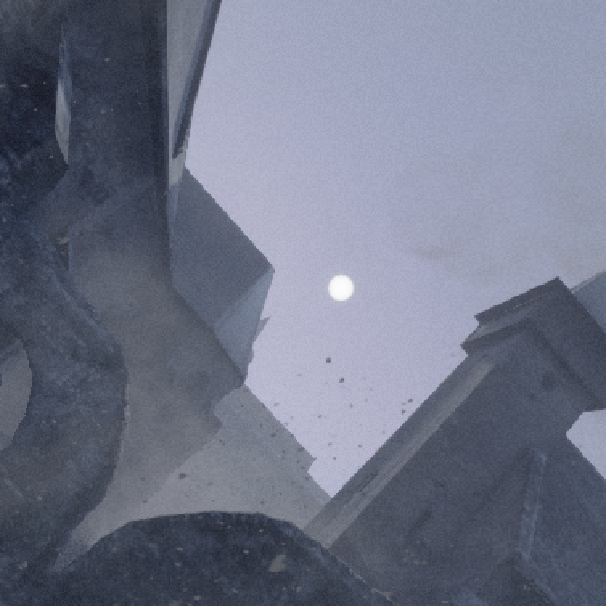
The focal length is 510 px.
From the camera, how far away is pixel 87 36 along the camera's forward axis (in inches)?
289

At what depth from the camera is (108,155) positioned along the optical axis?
9706 millimetres

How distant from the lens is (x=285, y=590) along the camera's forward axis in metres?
6.38

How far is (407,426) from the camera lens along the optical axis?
54.5 feet

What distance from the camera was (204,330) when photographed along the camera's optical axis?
19472mm

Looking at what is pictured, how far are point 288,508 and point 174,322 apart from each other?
21.4m

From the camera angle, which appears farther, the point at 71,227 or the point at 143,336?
the point at 143,336

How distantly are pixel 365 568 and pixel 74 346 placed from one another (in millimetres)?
9107

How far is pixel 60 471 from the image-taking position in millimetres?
7482

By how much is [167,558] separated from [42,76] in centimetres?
603

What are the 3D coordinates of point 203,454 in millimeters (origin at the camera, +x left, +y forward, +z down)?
(6623, 33239, 10239)

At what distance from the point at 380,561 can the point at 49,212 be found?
11.0m

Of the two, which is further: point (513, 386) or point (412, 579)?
point (513, 386)

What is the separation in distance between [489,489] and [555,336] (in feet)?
17.2

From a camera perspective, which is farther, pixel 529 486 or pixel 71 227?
pixel 529 486

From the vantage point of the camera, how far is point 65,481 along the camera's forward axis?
744 centimetres

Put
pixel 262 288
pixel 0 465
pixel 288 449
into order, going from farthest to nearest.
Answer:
pixel 288 449 → pixel 262 288 → pixel 0 465

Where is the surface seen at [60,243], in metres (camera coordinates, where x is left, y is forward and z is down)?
(4.64, 10.23, -1.04)

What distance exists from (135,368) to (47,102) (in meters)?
13.5

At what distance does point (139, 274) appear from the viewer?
16.5 meters

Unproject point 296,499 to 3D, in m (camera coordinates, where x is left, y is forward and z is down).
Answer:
(0.46, 36.49, 14.74)

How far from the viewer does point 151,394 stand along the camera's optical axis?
17.2 metres

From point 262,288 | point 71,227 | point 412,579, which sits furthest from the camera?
point 262,288
